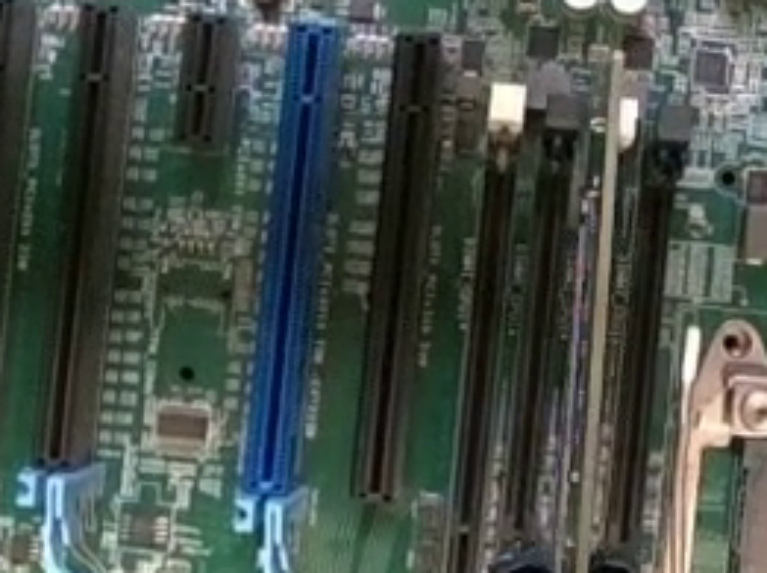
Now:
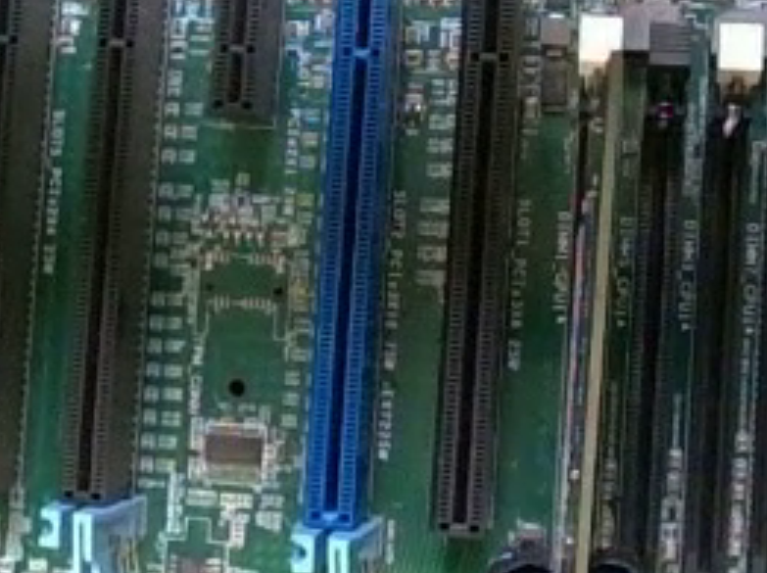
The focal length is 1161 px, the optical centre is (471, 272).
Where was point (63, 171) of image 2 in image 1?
[38, 182]
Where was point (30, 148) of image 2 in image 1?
[11, 160]
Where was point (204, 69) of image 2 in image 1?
[167, 100]
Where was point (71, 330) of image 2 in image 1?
[42, 320]
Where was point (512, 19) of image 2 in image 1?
[434, 76]
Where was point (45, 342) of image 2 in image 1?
[18, 329]
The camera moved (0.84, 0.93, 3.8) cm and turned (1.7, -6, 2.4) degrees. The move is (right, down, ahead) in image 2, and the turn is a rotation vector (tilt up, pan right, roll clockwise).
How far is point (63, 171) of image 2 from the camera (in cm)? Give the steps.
In image 1: (38, 182)
Lens distortion: small
Corrected for the turn = (38, 182) rotated by (-1.7, 6, -2.4) degrees = (170, 234)
Disparity in x = 170 - 63 = 107 px
Pixels from centre = 170 - 471 = -301 px
Depth = (focal length * move right - pixels from centre * move ahead) / disparity = (1161 * 0.84 - (-301) * 3.8) / 107 = (975.24 - (-1143.8)) / 107 = 2119.04 / 107 = 19.8 cm
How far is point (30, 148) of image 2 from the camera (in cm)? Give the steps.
In image 1: (11, 160)
Lens distortion: small
Corrected for the turn = (11, 160) rotated by (-1.7, 6, -2.4) degrees = (144, 214)
Disparity in x = 144 - 30 = 114 px
Pixels from centre = 144 - 471 = -327 px
Depth = (focal length * move right - pixels from centre * move ahead) / disparity = (1161 * 0.84 - (-327) * 3.8) / 114 = (975.24 - (-1242.6)) / 114 = 2217.84 / 114 = 19.5 cm
